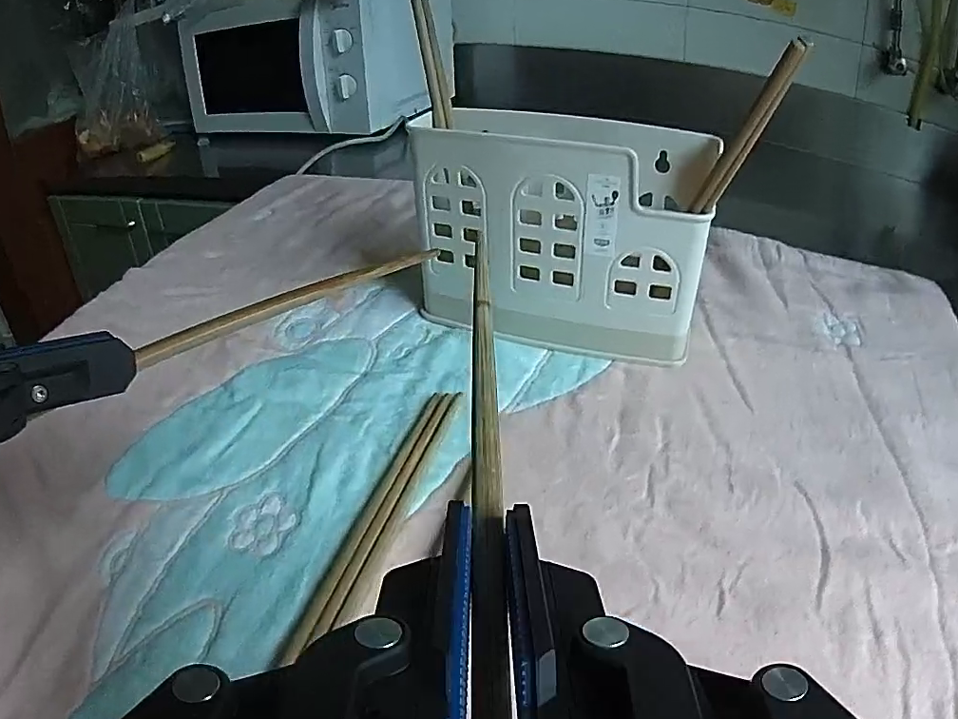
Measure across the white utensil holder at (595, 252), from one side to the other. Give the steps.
Actual size ≈ 15.8 cm
Edge pixels: (535, 343), (568, 115)
Size in pixels = √((568 − 535)² + (343 − 115)²) = 230 px
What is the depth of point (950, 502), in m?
0.266
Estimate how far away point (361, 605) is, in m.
0.249
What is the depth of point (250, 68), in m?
0.869
